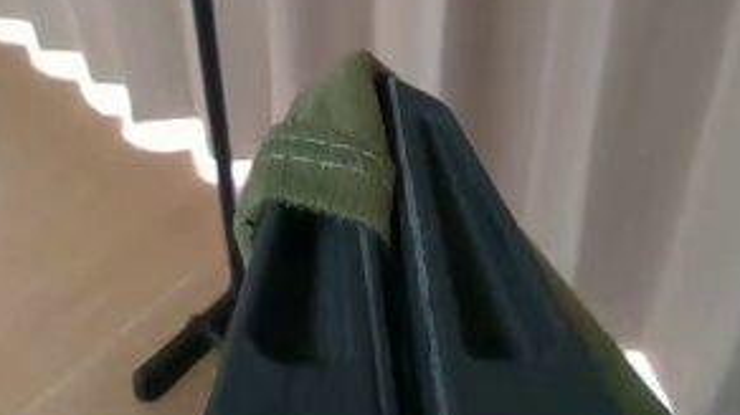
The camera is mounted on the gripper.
In camera coordinates, the spot at pixel column 148, row 99 has a depth of 1303 mm.
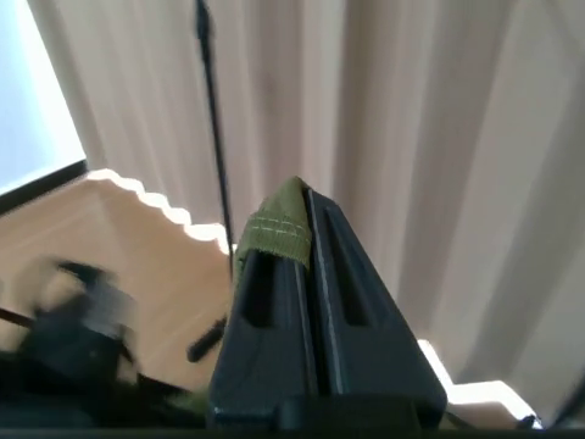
In camera coordinates, the spot at pixel column 72, row 127 has a depth of 1656 mm.
